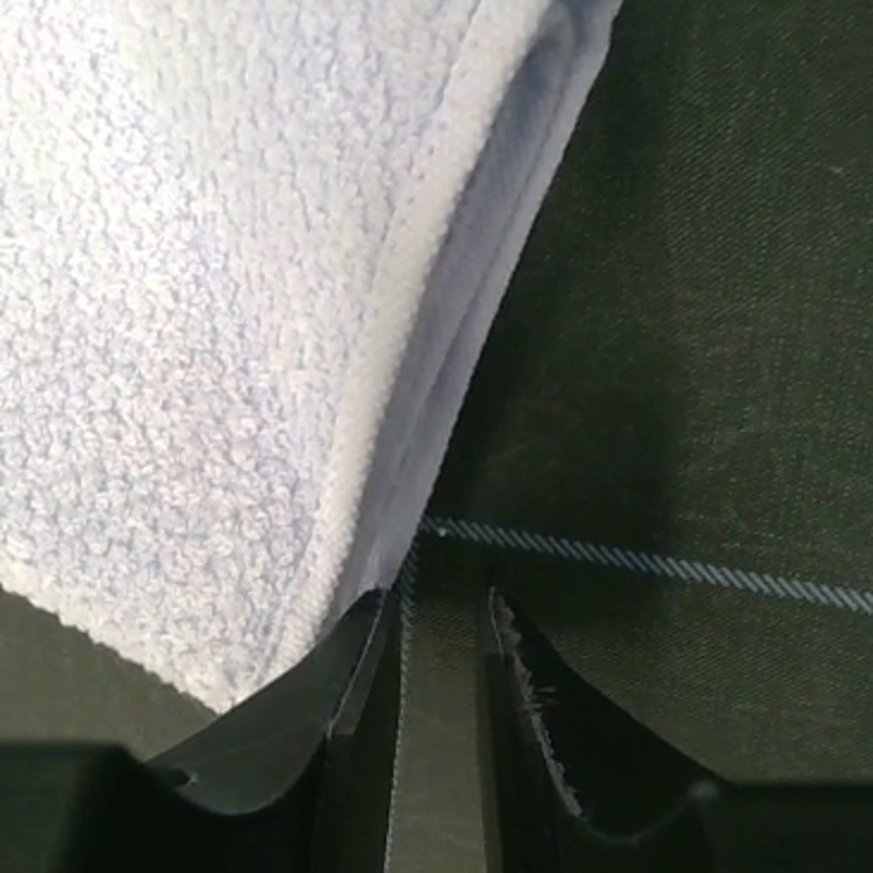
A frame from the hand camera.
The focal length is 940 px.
the towel near (101,249) distance along gripper axis - 4 centimetres.
left or right the towel near (101,249) - Left.
